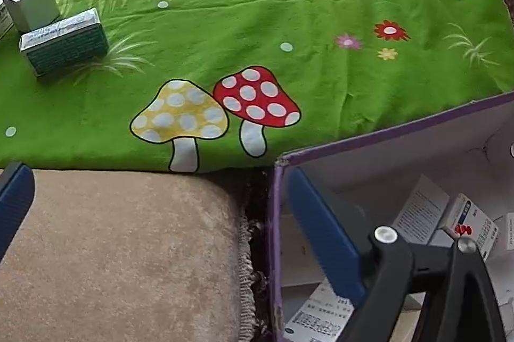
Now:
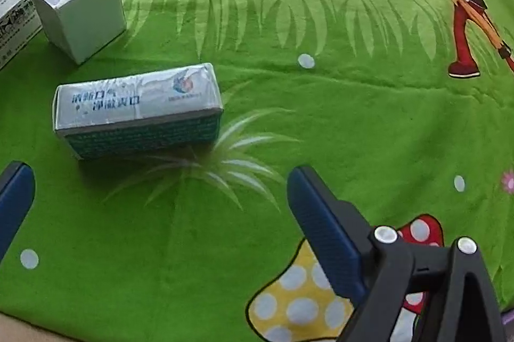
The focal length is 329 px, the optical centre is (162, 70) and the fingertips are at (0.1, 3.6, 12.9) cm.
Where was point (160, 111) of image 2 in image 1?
[71, 30]
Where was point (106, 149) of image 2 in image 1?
[49, 61]
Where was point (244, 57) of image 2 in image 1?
[125, 11]
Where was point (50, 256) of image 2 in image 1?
[22, 125]
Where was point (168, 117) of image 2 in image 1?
[75, 31]
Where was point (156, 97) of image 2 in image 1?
[69, 25]
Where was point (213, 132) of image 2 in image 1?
[102, 42]
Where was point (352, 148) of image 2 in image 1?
[192, 39]
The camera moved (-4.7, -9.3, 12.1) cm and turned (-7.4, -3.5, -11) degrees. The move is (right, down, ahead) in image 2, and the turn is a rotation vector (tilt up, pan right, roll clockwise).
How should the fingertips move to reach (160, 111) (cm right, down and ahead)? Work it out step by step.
Match in image 1: (71, 30)
Lens distortion: small
Without the rotation = (71, 30) rotated by (7.4, 3.5, 11) degrees = (103, -28)
Shift in y = -28 - 111 = -139 px
Pixels from centre = -28 - 70 = -98 px
Depth = (focal length * move down - pixels from centre * move ahead) / shift = (329 * (-9.3) - (-98) * 12.1) / (-139) = (-3059.7 - (-1185.8)) / (-139) = -1873.9 / (-139) = 13.5 cm
Right of the camera = (x - centre x) * depth / focal length = (160 - 162) * 13.5 / 329 = -0.1 cm
Down from the camera = (y - centre y) * depth / focal length = (111 - 70) * 13.5 / 329 = 1.7 cm
From the fingertips = (right, down, depth) - fingertips = (-0.1, 1.7, 13.5) - (0.1, 3.6, 12.9) = (-0.2, -1.9, 0.6) cm
Between the fingers? maybe
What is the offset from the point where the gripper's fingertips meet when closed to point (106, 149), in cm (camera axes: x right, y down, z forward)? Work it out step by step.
Match in image 1: (49, 61)
Lens distortion: small
Without the rotation = (49, 61) rotated by (7.4, 3.5, 11) degrees = (77, -1)
Shift in y = -1 - 149 = -150 px
Pixels from centre = -1 - 70 = -71 px
Depth = (focal length * move down - pixels from centre * move ahead) / shift = (329 * (-9.3) - (-71) * 12.1) / (-150) = (-3059.7 - (-859.1)) / (-150) = -2200.6 / (-150) = 14.7 cm
Right of the camera = (x - centre x) * depth / focal length = (106 - 162) * 14.7 / 329 = -2.5 cm
Down from the camera = (y - centre y) * depth / focal length = (149 - 70) * 14.7 / 329 = 3.5 cm
From the fingertips = (right, down, depth) - fingertips = (-2.5, 3.5, 14.7) - (0.1, 3.6, 12.9) = (-2.6, -0.1, 1.8) cm
Between the fingers? no
